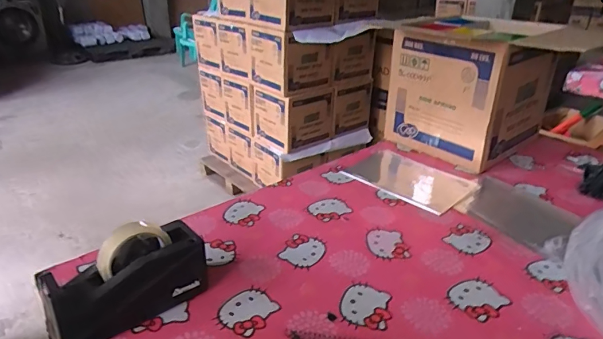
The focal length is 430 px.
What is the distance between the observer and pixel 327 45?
2.340 meters

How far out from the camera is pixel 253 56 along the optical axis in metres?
2.294

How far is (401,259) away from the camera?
0.728m

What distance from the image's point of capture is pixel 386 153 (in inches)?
46.33

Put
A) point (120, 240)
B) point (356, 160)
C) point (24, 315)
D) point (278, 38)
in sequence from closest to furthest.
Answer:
point (120, 240)
point (356, 160)
point (24, 315)
point (278, 38)

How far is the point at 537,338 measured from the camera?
1.899 feet

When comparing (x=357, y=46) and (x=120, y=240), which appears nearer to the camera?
(x=120, y=240)

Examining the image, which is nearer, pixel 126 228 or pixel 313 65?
pixel 126 228

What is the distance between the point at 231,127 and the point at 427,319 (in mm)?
2273

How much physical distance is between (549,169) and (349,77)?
5.363 feet

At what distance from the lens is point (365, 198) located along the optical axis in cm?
91.7

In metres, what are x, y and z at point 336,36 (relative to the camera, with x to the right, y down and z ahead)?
(0.188, -0.724, 2.352)

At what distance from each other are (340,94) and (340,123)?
0.187 m

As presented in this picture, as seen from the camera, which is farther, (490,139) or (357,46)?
(357,46)

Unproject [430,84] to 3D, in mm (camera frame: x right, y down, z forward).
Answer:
(320, -211, 1073)

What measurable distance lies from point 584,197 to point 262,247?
2.283 ft

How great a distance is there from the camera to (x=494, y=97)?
944 mm

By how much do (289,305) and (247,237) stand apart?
0.635ft

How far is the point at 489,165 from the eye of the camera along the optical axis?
3.440ft

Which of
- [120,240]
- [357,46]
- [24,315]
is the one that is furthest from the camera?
[357,46]

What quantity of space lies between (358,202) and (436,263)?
230 mm

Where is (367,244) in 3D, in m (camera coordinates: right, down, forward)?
(0.116, 0.131, 0.760)

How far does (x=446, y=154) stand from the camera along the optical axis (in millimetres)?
1081
